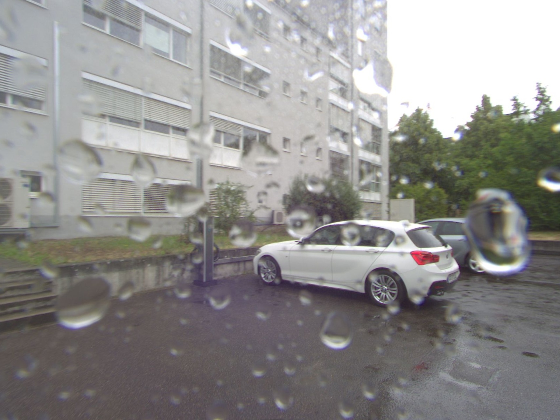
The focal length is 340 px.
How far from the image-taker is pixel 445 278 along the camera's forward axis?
557cm

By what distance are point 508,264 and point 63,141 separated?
1321 cm

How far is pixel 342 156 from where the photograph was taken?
24.7m

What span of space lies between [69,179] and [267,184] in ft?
31.1

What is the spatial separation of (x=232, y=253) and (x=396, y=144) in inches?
1386

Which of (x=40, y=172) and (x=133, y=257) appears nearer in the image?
(x=133, y=257)

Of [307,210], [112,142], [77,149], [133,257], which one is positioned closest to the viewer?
[133,257]

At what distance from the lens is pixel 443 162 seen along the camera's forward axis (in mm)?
36045

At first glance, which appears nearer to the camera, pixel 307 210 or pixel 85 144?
pixel 85 144

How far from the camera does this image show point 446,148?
39.3 m

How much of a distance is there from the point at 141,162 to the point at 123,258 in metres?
6.74

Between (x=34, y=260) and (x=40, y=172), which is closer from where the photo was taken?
(x=34, y=260)

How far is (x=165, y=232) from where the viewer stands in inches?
523

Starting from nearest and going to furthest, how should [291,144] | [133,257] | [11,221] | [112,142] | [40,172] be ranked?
[133,257] → [11,221] → [40,172] → [112,142] → [291,144]

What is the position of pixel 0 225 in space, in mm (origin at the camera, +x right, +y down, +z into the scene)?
(-7282, 393, 8815)

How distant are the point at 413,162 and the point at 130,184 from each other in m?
33.1

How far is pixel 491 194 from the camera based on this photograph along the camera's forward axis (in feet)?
69.3

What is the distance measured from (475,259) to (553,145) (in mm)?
14588

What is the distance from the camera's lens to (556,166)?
1923 cm

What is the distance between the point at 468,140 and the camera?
3704 cm

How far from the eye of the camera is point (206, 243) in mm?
7339

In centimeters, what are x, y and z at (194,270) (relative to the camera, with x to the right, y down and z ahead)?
(-193, 130, 765)

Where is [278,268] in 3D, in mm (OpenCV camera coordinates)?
(-43, 1221, 7388)
